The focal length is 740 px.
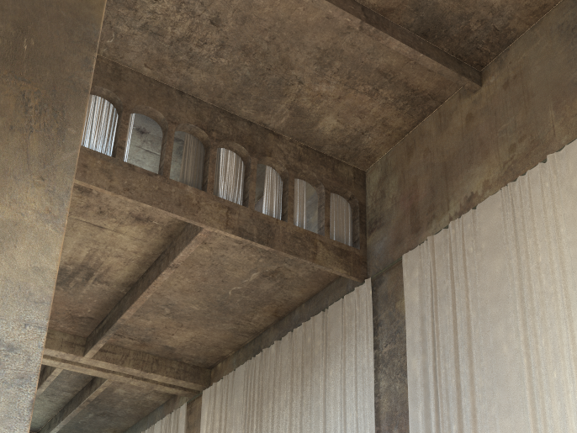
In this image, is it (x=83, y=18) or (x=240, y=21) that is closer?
(x=83, y=18)

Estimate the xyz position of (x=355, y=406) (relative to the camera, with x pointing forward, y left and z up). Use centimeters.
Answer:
(1360, -127, -356)

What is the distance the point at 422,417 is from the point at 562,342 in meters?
2.88

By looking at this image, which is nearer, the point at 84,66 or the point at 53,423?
the point at 84,66

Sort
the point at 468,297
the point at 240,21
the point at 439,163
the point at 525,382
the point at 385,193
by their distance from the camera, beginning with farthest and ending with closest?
the point at 385,193
the point at 439,163
the point at 240,21
the point at 468,297
the point at 525,382

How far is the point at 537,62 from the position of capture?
1289 cm

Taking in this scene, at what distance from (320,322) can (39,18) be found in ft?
38.6

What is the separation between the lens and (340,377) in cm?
1439

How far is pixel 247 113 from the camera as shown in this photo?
1526 cm

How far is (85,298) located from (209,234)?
14.0 ft

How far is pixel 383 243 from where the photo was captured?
15.0 meters

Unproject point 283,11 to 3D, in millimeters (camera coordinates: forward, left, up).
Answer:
(13241, 92, 3372)

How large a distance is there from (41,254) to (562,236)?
28.2 ft

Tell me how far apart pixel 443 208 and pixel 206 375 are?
959cm

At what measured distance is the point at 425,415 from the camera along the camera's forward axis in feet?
38.9

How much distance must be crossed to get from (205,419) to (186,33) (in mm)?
10305

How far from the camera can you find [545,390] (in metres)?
9.97

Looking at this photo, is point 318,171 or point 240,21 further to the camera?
point 318,171

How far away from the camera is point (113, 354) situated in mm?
19230

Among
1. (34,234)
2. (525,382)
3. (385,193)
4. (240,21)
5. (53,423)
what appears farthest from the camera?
(53,423)

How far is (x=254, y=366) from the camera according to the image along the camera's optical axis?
17832 mm

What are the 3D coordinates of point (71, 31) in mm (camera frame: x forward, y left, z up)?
(4844, 1336, 1118)

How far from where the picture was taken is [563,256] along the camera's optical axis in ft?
34.8
